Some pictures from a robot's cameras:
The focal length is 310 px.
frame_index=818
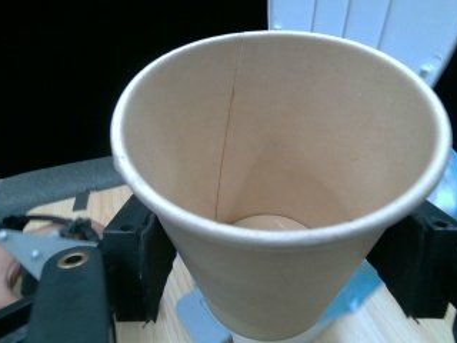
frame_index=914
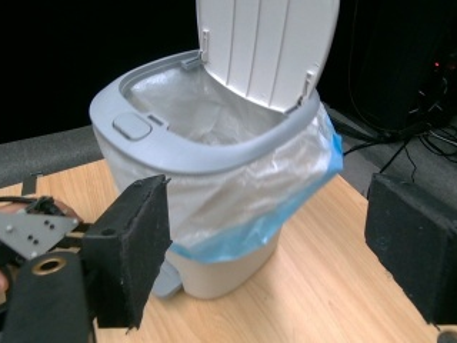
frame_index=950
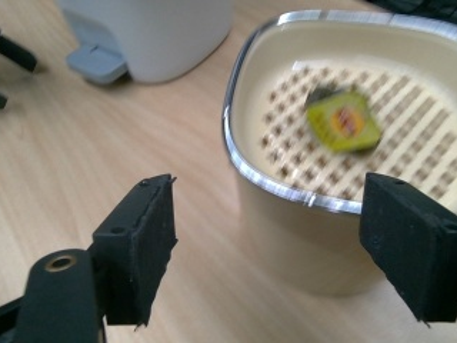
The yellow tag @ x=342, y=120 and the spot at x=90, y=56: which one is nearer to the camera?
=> The yellow tag @ x=342, y=120
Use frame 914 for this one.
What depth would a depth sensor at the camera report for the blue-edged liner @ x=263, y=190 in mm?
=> 251 mm
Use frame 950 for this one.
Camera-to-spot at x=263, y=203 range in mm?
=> 145 mm
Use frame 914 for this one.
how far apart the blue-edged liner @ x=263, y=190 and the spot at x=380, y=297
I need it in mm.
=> 284 mm
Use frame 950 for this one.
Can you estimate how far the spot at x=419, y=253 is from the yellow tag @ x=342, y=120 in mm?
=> 96 mm
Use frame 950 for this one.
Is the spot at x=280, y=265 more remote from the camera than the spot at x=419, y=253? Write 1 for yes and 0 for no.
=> 1
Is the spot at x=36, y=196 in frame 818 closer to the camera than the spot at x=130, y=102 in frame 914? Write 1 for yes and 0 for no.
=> 0
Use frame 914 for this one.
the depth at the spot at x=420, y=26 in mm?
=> 1389 mm
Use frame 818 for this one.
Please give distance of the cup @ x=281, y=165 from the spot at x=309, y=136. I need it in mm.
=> 24 mm
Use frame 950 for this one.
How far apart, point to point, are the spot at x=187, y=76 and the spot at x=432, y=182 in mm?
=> 289 mm
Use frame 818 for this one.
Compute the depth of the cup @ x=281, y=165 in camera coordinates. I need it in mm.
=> 136 mm
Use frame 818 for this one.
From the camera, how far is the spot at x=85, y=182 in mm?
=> 1657 mm
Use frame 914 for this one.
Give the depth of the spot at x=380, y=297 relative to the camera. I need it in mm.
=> 409 mm
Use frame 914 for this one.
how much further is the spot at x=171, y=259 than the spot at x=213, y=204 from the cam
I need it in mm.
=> 104 mm
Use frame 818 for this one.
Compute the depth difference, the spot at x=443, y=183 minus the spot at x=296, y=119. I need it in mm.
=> 70 mm
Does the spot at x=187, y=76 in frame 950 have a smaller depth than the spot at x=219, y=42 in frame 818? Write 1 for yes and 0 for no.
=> 0
